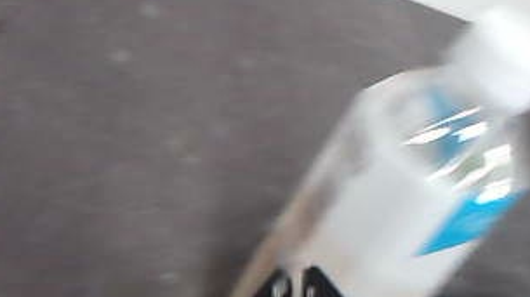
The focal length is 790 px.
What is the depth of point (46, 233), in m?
0.378
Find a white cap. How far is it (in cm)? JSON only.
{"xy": [506, 59], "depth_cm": 23.2}
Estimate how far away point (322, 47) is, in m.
0.653
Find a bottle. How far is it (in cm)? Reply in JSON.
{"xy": [426, 162], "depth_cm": 24.1}
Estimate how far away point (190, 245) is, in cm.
41.4
